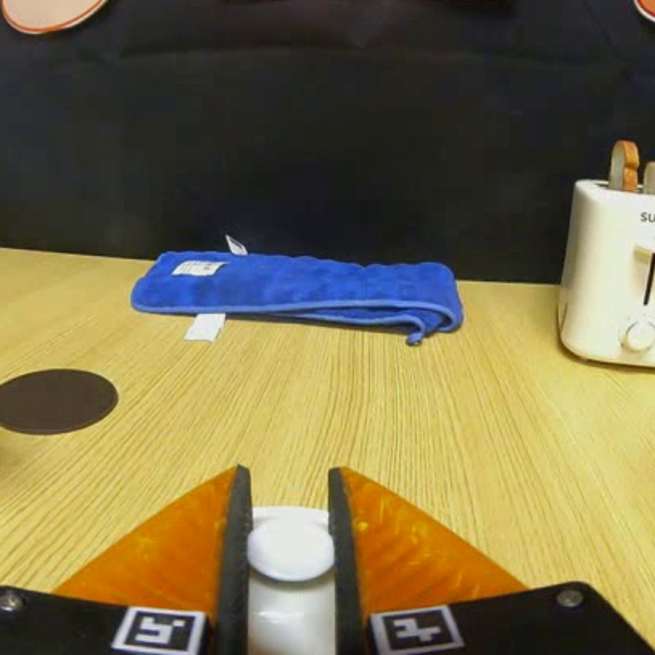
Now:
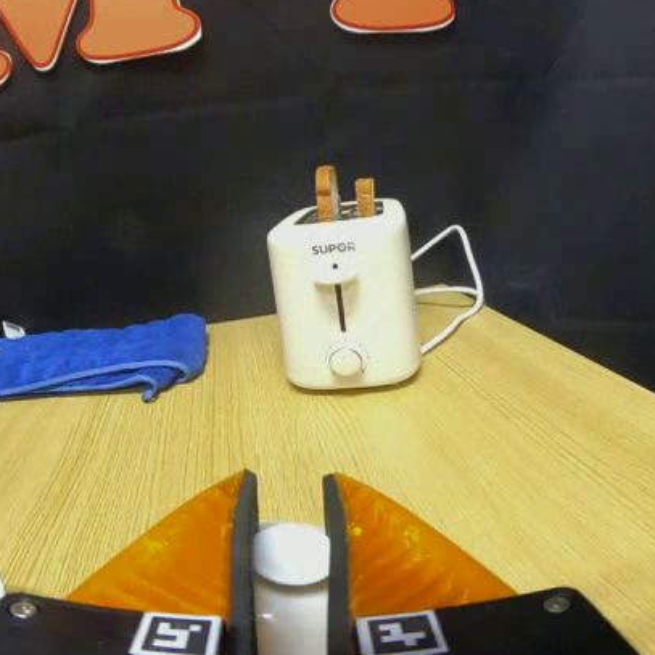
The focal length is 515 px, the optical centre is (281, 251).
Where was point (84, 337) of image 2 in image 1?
[324, 266]
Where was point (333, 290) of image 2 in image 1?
[650, 260]
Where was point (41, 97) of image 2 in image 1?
[329, 12]
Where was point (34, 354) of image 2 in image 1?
[277, 274]
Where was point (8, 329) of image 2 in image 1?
[232, 244]
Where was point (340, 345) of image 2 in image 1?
[639, 317]
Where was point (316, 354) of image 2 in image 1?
[610, 323]
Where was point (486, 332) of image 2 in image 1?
out of view
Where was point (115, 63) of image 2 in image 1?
out of view
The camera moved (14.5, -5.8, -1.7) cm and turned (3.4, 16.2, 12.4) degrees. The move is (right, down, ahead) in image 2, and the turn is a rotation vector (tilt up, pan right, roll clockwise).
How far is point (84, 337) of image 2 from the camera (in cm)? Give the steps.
In image 1: (324, 266)
Lens distortion: too large to triangulate
Estimated depth: about 60.0 cm
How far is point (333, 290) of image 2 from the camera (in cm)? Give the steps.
In image 1: (650, 260)
Lens distortion: too large to triangulate
Estimated depth: about 42.7 cm
